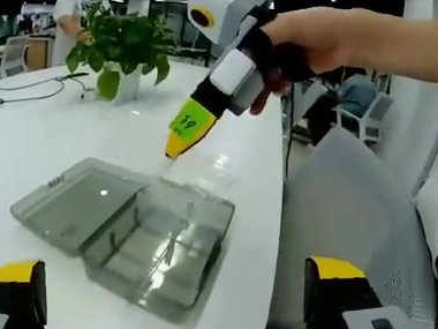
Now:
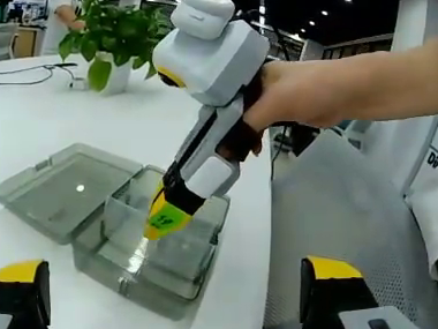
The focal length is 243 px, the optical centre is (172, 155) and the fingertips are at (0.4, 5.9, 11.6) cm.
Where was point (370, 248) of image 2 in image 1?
[375, 248]
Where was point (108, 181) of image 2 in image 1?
[117, 194]
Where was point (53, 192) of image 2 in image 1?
[65, 207]
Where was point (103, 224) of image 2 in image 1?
[112, 236]
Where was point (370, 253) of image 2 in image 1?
[375, 253]
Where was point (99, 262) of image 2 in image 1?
[108, 273]
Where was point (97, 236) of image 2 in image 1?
[106, 247]
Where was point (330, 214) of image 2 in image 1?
[339, 214]
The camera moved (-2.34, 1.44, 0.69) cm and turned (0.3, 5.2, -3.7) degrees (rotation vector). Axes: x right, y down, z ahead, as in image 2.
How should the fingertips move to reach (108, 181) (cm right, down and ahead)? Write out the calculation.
Match in image 1: (117, 194)
Lens distortion: small
Corrected for the turn = (117, 194) rotated by (-0.3, -5.2, 3.7) degrees = (91, 192)
Shift in x = 91 − 108 = -17 px
Pixels from centre = 91 − 172 = -81 px
Depth = (focal length × move right − pixels from centre × move ahead) / shift = (243 × (-2.34) − (-81) × 0.69) / (-17) = (-568.62 − (-55.89)) / (-17) = -512.73 / (-17) = 30.2 cm
Right of the camera ≈ -8.1 cm
Down from the camera ≈ 3.3 cm
From the fingertips = (right, down, depth) − fingertips = (-8.1, 3.3, 30.2) − (0.4, 5.9, 11.6) = (-8.5, -2.6, 18.6) cm
Would the fingertips close on that exact spot? no
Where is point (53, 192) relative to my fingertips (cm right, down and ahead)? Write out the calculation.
Match in image 1: (65, 207)
Lens distortion: significant, but it mostly cancels in the depth
Corrected for the turn = (65, 207) rotated by (-0.3, -5.2, 3.7) degrees = (34, 203)
Shift in x = 34 − 53 = -19 px
Pixels from centre = 34 − 172 = -138 px
Depth = (focal length × move right − pixels from centre × move ahead) / shift = (243 × (-2.34) − (-138) × 0.69) / (-19) = (-568.62 − (-95.22)) / (-19) = -473.4 / (-19) = 24.9 cm
Right of the camera ≈ -13.4 cm
Down from the camera ≈ 4.1 cm
From the fingertips = (right, down, depth) − fingertips = (-13.4, 4.1, 24.9) − (0.4, 5.9, 11.6) = (-13.8, -1.8, 13.3) cm
Would the fingertips close on that exact spot? no
